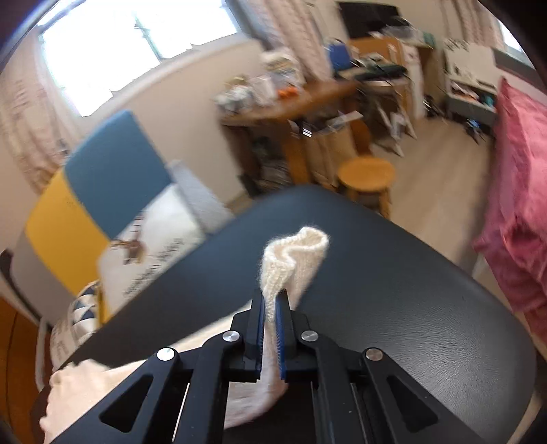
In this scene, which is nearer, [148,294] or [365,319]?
[365,319]

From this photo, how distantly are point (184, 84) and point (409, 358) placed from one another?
4.049 ft

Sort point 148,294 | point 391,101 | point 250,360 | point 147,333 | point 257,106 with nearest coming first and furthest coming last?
point 250,360 < point 147,333 < point 148,294 < point 257,106 < point 391,101

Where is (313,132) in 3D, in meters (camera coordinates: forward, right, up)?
(0.771, 0.181, 0.434)

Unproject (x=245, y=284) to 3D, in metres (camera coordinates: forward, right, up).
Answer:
(0.268, -0.030, -0.060)

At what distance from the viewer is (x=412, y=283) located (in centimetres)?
18.4

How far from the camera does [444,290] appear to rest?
0.161 meters

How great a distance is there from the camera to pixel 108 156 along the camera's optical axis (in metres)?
0.593

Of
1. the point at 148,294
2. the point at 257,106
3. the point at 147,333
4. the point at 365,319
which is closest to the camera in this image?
the point at 365,319

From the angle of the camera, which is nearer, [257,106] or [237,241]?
[237,241]

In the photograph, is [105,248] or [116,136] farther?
[105,248]

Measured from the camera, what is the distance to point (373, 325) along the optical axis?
17.6 centimetres

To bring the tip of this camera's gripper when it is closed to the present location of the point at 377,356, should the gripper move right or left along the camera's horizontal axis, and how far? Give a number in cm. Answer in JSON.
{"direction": "right", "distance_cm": 4.0}

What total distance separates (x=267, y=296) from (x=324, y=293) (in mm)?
121

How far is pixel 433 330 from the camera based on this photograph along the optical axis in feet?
0.472

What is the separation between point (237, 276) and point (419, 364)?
0.243 m

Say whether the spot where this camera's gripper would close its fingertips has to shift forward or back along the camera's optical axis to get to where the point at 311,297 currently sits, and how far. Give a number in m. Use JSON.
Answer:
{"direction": "forward", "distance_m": 0.094}

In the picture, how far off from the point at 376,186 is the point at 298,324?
2.468 feet

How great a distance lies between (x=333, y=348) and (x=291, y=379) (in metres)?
0.020

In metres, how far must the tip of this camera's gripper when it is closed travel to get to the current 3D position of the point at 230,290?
0.153

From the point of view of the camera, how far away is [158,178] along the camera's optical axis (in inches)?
28.21

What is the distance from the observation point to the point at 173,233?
58.7 centimetres

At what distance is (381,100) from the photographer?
0.944m

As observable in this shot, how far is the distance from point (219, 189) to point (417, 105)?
62.90 inches

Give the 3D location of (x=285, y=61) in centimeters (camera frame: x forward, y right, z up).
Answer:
(72.7, 7.8, 82.6)

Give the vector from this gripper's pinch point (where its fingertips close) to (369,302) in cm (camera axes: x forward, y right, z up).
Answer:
(6.4, 10.3, -3.0)

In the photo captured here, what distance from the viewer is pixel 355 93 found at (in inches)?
29.08
